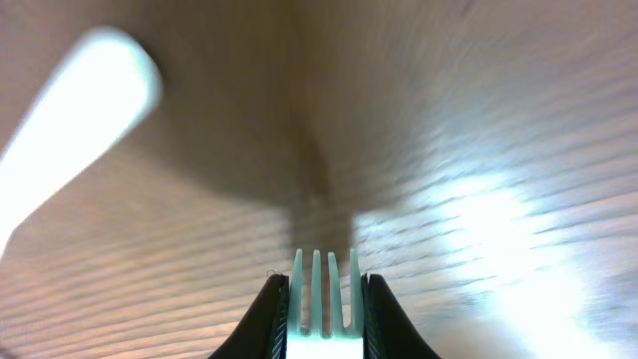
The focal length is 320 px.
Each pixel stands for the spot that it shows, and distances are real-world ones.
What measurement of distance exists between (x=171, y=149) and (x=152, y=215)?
3.2cm

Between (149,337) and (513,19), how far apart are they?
0.655ft

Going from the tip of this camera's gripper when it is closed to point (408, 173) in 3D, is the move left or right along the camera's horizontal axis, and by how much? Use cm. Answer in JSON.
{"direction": "right", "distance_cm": 3.2}

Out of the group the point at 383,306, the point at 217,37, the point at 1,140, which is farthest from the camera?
the point at 1,140

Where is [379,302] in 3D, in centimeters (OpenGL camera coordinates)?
(1.3, -2.8, -7.4)

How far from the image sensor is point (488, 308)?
0.135 m

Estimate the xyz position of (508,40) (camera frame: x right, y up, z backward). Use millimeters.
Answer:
(56, 42, -96)

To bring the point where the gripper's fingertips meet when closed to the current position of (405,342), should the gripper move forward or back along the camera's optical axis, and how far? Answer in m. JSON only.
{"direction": "back", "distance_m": 0.037}

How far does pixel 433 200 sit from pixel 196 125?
3.50 inches

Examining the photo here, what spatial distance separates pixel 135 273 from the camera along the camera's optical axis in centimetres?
14.3

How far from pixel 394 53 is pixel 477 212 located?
0.065 m

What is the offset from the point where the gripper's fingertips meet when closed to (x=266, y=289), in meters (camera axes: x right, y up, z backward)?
(-0.013, 0.006, 0.013)

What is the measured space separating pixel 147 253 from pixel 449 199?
0.412ft

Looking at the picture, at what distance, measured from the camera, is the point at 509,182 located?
11.3 centimetres

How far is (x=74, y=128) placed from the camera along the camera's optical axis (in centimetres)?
11.7

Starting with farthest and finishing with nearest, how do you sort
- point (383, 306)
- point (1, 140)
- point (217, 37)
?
point (1, 140) → point (217, 37) → point (383, 306)

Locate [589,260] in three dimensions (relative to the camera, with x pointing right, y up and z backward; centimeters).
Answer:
(10.3, -3.1, -12.2)

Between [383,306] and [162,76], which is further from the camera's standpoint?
[162,76]

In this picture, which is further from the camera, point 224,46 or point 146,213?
point 146,213

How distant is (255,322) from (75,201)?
11.1 cm

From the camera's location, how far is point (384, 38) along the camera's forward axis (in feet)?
0.323

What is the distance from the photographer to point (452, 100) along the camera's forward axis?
0.104 metres

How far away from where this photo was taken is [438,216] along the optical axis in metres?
0.120

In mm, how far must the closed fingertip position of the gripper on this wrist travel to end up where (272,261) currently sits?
43

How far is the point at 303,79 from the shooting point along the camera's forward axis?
0.344 ft

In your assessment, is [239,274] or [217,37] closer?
[217,37]

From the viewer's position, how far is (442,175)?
11.4cm
